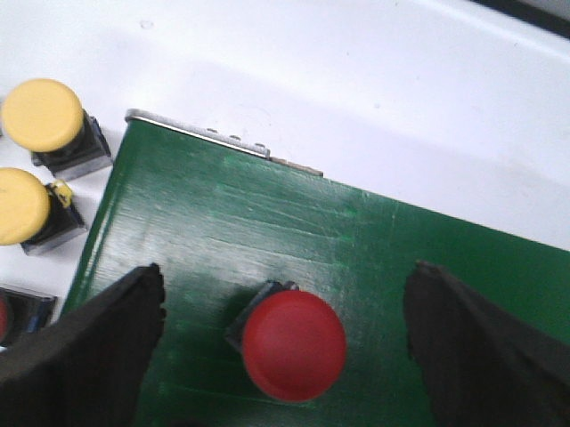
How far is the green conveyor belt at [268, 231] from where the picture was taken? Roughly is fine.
24 cm
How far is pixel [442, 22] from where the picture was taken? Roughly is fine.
37 cm
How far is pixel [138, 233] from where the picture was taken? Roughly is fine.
23 cm
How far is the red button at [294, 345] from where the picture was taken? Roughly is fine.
16 cm
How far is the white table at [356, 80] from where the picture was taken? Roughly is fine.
34 cm
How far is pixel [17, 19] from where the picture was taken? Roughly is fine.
30 cm
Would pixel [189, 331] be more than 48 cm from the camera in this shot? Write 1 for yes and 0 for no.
0
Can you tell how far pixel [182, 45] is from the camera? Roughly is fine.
32 cm
